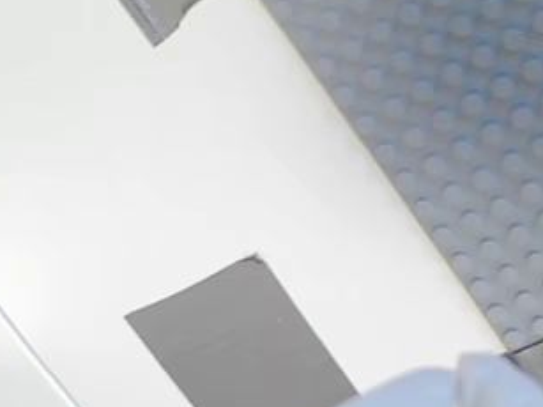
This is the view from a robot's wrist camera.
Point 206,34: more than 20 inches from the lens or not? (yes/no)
No
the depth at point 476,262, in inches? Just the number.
9.0
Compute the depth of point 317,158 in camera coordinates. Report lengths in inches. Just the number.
9.1
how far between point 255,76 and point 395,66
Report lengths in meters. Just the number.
0.035
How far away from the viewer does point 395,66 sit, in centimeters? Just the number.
21.2
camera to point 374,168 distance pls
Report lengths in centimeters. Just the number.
22.8
